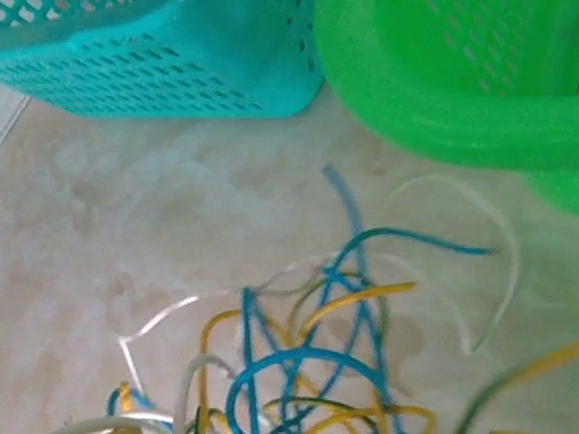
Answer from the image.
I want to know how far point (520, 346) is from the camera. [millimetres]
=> 186 millimetres
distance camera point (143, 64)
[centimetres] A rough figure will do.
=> 26 centimetres
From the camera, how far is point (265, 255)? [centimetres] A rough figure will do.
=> 26 centimetres
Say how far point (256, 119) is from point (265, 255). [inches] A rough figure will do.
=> 3 inches
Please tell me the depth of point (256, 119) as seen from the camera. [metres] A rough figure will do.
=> 0.31 metres
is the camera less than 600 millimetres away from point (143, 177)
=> yep
